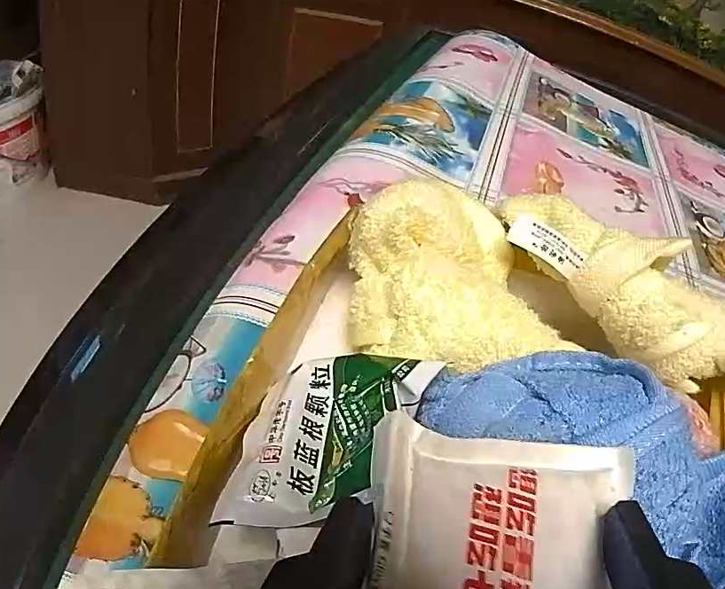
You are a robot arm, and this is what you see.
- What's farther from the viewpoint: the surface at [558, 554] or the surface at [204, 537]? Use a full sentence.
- Of the surface at [558, 554] and the surface at [204, 537], the one with the larger depth is the surface at [204, 537].
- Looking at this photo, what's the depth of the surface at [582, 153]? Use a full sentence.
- The depth of the surface at [582, 153] is 420mm.
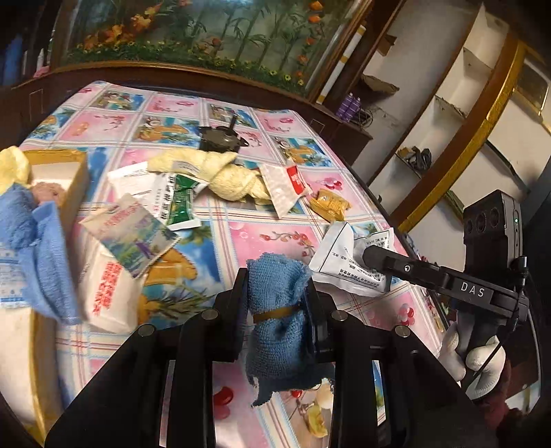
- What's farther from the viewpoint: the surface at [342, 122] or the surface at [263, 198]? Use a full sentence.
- Of the surface at [342, 122] and the surface at [263, 198], the one with the larger depth is the surface at [342, 122].
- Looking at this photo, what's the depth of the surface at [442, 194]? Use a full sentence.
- The depth of the surface at [442, 194] is 981mm.
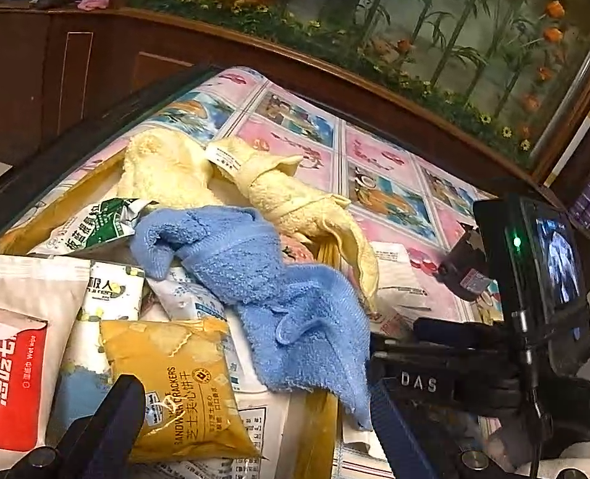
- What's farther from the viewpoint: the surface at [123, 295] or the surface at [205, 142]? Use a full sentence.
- Of the surface at [123, 295] and the surface at [205, 142], the one with the larger depth is the surface at [205, 142].
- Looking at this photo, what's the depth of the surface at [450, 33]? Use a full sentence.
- The depth of the surface at [450, 33] is 1195mm.
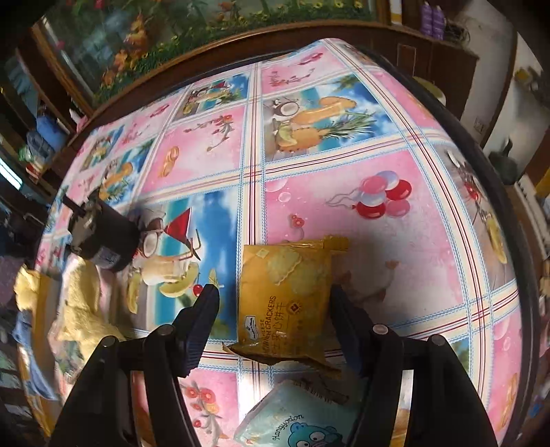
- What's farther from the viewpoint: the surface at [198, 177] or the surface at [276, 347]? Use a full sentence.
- Of the surface at [198, 177] and the surface at [276, 347], the one with the larger depth is the surface at [198, 177].
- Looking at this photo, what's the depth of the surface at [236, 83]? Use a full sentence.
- The depth of the surface at [236, 83] is 291mm.
